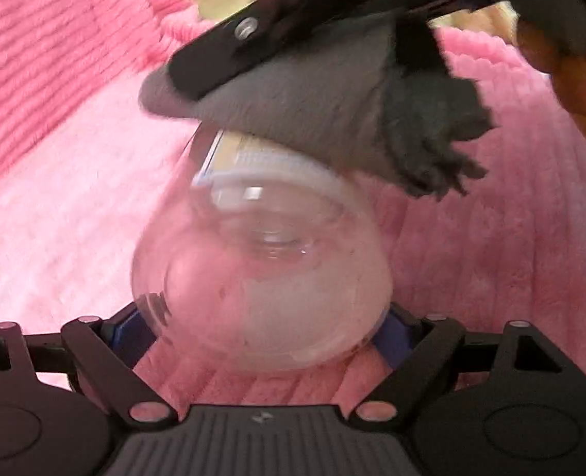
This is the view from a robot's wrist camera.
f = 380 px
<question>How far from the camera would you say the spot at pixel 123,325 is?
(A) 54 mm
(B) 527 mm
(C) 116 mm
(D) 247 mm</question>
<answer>(C)</answer>
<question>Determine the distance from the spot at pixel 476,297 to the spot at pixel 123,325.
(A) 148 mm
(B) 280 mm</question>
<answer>(A)</answer>
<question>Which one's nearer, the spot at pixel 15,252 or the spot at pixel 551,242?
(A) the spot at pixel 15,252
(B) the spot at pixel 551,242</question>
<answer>(B)</answer>
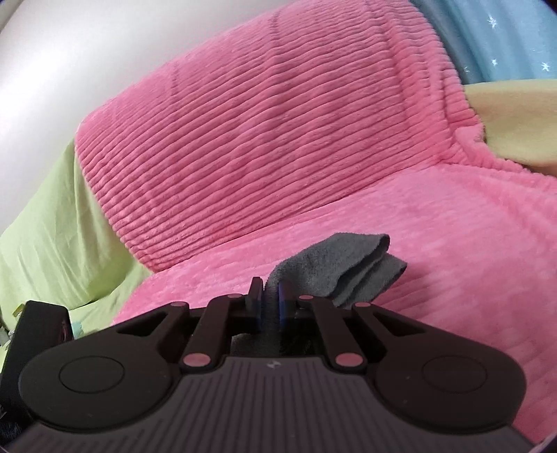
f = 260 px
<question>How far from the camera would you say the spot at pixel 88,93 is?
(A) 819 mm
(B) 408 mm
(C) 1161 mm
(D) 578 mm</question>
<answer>(D)</answer>
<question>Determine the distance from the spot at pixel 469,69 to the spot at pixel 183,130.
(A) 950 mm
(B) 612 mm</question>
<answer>(B)</answer>
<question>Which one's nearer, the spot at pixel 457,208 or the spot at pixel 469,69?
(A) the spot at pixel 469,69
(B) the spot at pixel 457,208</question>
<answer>(B)</answer>
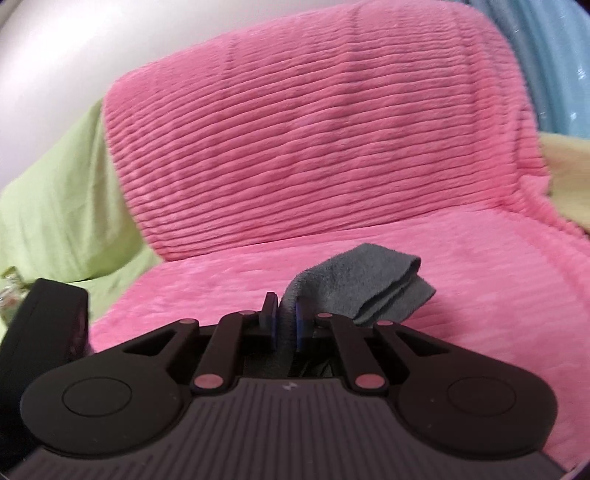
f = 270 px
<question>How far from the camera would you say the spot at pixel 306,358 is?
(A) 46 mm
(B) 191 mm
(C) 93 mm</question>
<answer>(C)</answer>
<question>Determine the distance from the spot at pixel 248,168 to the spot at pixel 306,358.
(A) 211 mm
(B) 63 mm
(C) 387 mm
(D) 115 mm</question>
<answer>(C)</answer>
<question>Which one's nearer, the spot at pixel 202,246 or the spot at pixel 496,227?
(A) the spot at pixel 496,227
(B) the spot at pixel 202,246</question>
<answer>(A)</answer>
